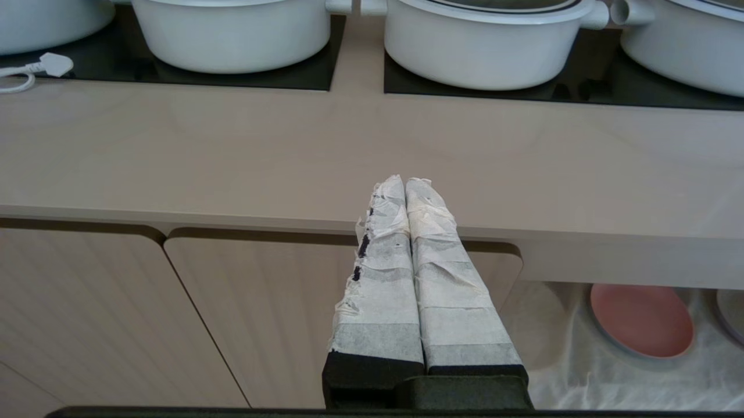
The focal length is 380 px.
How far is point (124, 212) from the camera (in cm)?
36.3
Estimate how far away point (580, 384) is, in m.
0.704
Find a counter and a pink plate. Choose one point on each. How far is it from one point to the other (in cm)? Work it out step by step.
Counter: pixel (232, 157), depth: about 41.6 cm
Pink plate: pixel (641, 320), depth: about 78.6 cm
Offset in the image plane: about 77.0 cm
Depth offset = 78.6 - 41.6 = 37.0 cm
Straight-line distance = sqrt(offset in the image plane^2 + depth offset^2) = sqrt(77.0^2 + 37.0^2) = 85.4 cm
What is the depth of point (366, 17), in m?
0.685
